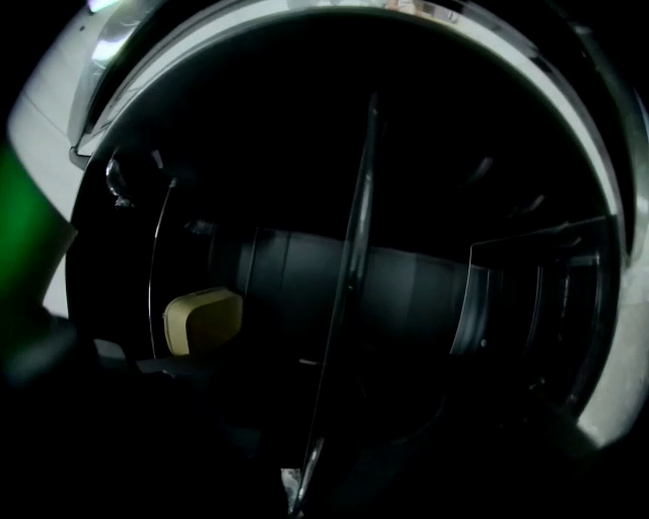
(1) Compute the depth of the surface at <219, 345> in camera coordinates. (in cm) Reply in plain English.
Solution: Seen from the camera, the surface at <219, 345> lies at a depth of 23.2 centimeters.
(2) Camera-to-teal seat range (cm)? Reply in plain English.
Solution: The camera can't see the teal seat from here.
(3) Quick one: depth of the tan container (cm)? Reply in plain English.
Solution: Measured from the camera, the tan container is 19.8 centimeters away.
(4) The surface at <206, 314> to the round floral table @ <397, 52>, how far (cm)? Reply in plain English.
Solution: I don't see the round floral table anywhere in the frame.
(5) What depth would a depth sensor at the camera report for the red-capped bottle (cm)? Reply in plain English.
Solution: I can't see the red-capped bottle here.
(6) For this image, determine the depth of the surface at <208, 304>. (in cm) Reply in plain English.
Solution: The distance from the camera to the surface at <208, 304> is 21.2 centimeters.
